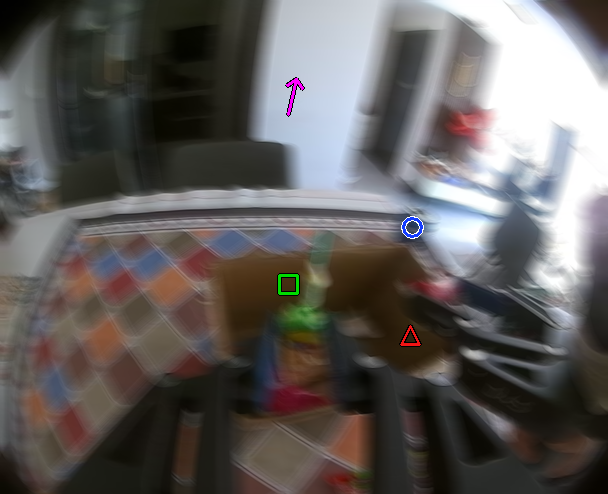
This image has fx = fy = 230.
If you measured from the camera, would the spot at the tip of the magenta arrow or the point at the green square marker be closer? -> The point at the green square marker.
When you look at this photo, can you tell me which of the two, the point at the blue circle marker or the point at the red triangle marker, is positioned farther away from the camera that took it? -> The point at the blue circle marker.
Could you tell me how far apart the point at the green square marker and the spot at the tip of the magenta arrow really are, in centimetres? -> 118.7 centimeters.
